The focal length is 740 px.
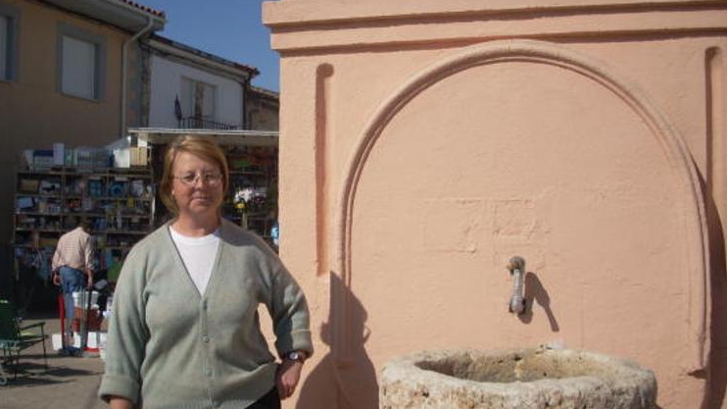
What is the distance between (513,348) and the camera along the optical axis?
3.41m

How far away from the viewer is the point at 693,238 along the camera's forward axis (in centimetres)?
338

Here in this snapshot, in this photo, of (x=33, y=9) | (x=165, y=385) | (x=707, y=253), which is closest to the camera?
(x=165, y=385)

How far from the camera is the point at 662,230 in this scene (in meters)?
3.45

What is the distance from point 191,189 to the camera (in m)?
2.79

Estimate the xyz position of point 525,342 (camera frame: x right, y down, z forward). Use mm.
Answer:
(769, 656, 3539)

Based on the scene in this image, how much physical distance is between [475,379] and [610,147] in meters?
1.25

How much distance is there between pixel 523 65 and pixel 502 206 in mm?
688

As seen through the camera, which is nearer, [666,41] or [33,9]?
[666,41]

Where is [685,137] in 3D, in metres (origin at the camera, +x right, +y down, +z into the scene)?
(1.50, -0.31, 3.47)

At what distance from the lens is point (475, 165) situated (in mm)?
3606

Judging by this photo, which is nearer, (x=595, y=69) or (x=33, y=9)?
(x=595, y=69)

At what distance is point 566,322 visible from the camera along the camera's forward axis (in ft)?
11.5

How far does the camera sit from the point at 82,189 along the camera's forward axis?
493 inches

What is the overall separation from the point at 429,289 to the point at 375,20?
1.37 meters

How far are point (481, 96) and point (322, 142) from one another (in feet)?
2.72

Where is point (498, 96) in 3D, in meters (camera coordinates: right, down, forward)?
(0.65, -0.52, 3.60)

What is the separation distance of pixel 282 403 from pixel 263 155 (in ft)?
27.3

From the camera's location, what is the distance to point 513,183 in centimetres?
357

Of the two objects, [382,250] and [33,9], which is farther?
[33,9]

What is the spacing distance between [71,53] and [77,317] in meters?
7.41

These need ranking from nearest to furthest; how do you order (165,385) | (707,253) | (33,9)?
1. (165,385)
2. (707,253)
3. (33,9)

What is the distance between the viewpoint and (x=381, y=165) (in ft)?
12.1
